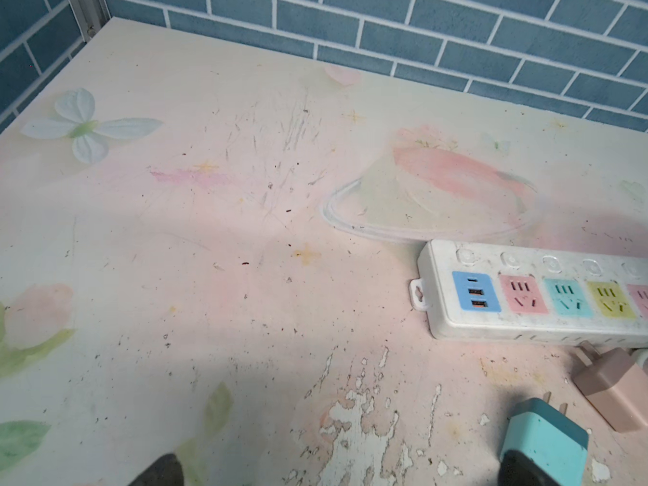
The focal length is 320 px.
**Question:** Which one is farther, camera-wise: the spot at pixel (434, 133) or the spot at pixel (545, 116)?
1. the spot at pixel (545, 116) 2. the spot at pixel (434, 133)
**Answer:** 1.

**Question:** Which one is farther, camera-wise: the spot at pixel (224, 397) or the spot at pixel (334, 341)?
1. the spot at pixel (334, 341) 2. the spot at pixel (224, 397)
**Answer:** 1.

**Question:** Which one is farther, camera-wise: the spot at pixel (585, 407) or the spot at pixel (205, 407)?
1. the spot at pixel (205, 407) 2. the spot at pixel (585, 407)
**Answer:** 2.

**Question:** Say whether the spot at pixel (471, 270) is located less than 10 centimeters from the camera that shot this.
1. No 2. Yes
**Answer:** 1.

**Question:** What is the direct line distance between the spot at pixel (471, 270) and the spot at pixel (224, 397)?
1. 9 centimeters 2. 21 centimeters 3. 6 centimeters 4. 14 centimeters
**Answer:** 2.

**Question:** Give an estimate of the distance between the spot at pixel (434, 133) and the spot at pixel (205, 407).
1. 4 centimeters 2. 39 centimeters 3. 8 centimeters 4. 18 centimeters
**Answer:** 2.

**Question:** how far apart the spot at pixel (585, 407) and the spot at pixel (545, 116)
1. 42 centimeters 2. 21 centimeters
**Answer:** 1.

